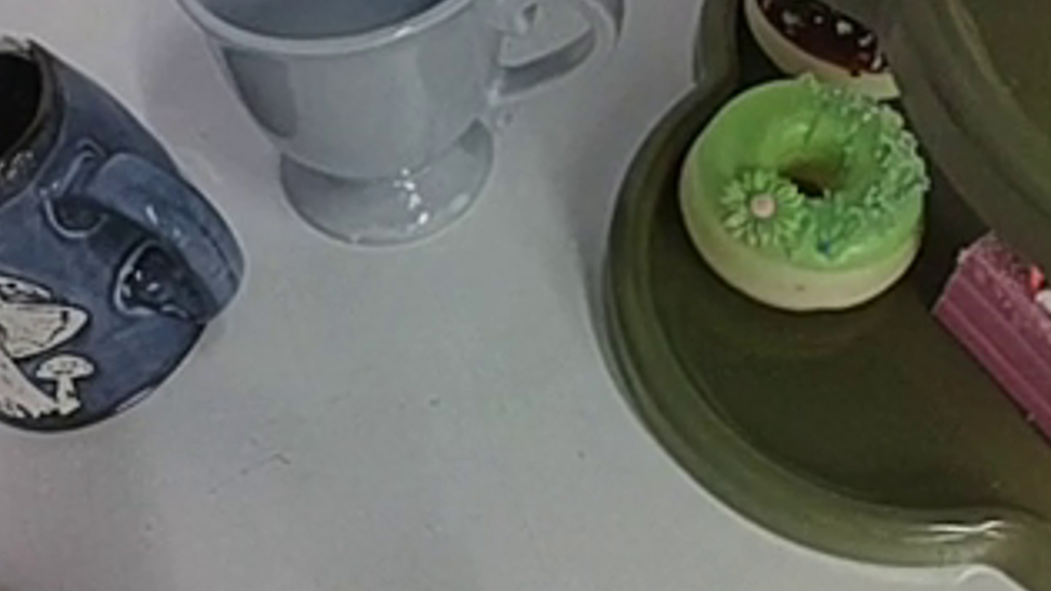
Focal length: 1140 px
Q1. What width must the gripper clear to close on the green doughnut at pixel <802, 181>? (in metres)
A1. Around 0.066 m across.

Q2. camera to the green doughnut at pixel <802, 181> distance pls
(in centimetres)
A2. I'd say 31.9 cm.

